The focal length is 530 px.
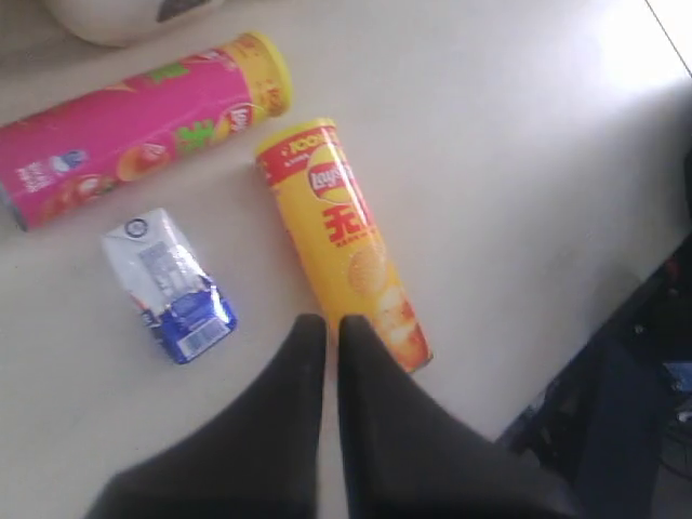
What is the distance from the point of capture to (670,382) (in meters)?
0.58

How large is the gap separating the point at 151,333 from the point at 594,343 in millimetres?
440

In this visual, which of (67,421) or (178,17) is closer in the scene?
(67,421)

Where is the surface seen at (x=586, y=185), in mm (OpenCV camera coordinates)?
(273, -56, 603)

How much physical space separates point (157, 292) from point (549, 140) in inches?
17.79

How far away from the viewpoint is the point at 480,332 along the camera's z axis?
50.5 cm

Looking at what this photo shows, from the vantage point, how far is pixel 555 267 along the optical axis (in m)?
0.56

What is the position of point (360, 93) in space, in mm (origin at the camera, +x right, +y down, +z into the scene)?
(16, -138, 518)

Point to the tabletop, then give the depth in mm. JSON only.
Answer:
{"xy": [508, 162], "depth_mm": 568}

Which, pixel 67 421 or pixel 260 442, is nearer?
pixel 260 442

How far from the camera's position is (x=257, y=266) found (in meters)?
0.44

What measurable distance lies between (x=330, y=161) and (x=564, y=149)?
318 mm

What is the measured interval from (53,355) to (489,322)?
0.37 m

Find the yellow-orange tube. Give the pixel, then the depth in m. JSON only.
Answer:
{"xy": [344, 240], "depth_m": 0.410}

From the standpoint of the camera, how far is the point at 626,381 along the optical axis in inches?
22.78

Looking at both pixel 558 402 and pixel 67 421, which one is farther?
pixel 558 402

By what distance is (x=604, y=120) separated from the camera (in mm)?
639

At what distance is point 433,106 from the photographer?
0.55 metres

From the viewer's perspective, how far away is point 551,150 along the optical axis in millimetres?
595
